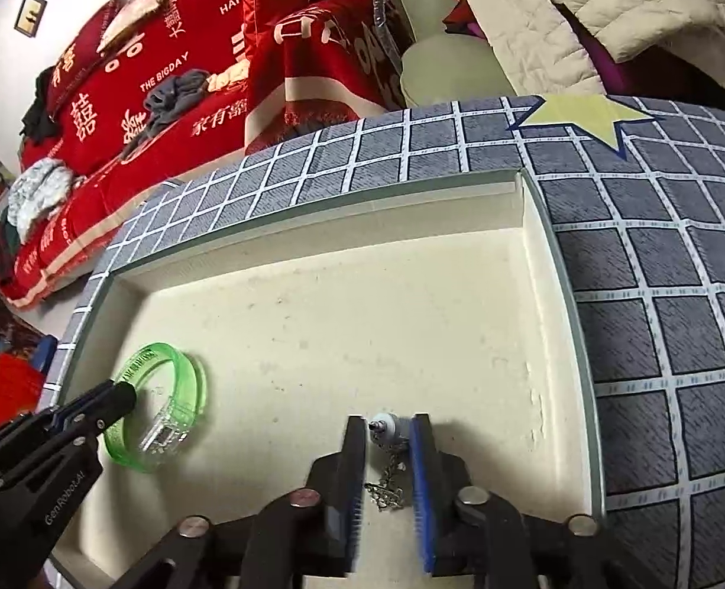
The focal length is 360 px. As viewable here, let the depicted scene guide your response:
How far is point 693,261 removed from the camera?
123 millimetres

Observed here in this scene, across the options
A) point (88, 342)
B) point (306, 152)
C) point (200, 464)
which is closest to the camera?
point (200, 464)

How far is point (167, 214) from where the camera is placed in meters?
0.334

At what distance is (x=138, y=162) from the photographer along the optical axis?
98.3cm

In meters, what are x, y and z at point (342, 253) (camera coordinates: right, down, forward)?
(-0.011, -0.022, 0.196)

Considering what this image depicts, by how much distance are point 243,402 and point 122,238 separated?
1.046 feet

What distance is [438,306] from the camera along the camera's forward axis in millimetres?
157

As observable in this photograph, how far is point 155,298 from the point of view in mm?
245

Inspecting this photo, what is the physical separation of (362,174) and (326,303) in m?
0.108

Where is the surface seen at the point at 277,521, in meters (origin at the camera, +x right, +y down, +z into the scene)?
(-0.018, 0.044, 0.061)

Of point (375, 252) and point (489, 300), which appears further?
point (375, 252)

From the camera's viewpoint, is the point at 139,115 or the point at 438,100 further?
the point at 139,115

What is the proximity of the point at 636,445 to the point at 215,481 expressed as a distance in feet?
0.576

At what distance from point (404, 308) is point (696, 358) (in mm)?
134

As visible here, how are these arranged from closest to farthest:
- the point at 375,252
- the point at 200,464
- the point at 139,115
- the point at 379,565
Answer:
the point at 379,565 < the point at 200,464 < the point at 375,252 < the point at 139,115

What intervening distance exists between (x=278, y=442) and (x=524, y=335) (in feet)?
0.367

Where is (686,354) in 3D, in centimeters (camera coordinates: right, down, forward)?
(13.2, 2.0, 10.3)

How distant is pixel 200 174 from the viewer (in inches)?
36.17

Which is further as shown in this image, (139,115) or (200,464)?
(139,115)

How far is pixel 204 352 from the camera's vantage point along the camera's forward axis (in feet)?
0.621

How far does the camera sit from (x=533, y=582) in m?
0.041

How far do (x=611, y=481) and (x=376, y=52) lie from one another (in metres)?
0.987

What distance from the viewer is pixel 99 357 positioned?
0.217 meters
